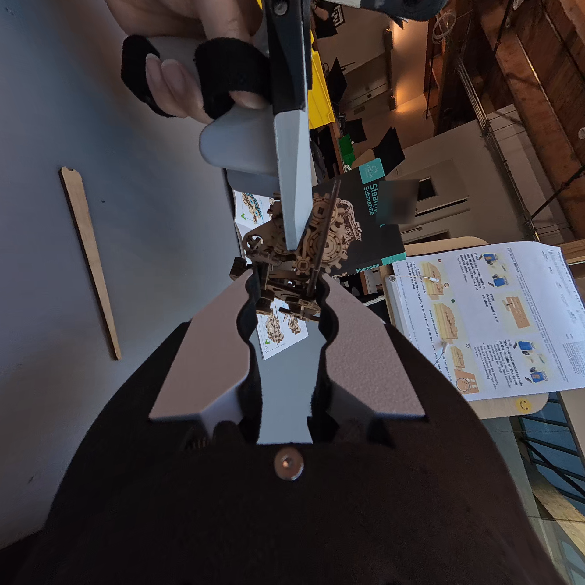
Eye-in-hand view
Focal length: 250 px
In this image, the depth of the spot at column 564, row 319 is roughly 0.461 metres.
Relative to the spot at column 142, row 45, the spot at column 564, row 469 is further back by 2.948 metres.
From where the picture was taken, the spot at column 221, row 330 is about 0.090 metres away.
